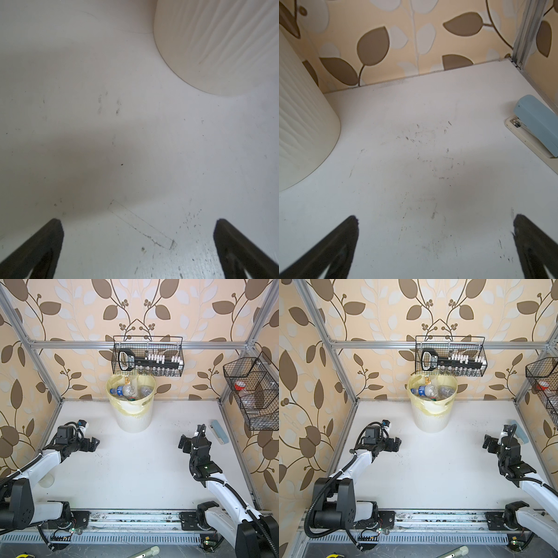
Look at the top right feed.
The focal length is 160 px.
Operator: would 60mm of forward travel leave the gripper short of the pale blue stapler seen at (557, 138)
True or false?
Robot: true
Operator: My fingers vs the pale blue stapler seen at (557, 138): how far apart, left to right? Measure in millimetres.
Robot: right: 189mm
